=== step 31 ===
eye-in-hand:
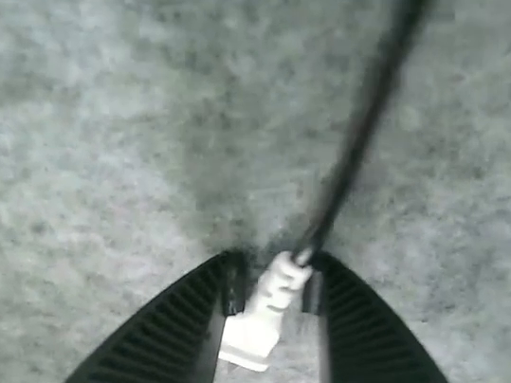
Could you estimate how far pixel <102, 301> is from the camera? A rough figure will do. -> ~0.15 m
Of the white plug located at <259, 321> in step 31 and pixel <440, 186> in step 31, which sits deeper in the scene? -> the white plug located at <259, 321> in step 31
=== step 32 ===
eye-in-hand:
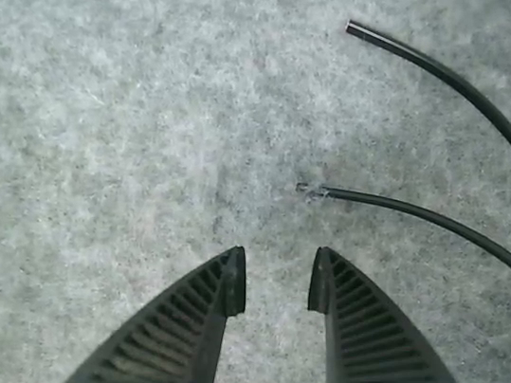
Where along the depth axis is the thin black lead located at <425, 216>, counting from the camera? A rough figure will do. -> ~0.16 m
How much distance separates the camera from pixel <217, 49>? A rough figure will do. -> ~0.16 m
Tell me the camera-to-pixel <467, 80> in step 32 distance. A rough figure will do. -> ~0.15 m
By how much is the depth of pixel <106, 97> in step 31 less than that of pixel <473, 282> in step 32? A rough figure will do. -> 0.05 m
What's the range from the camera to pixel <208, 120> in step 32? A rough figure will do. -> ~0.16 m
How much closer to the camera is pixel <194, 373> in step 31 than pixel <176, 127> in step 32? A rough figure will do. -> 0.07 m
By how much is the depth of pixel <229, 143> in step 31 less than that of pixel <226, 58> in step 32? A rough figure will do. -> 0.04 m
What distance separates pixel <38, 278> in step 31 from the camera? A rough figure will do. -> ~0.14 m
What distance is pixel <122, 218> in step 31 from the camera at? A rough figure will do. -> ~0.13 m
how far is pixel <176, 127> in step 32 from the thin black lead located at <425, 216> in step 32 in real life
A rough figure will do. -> ~0.10 m
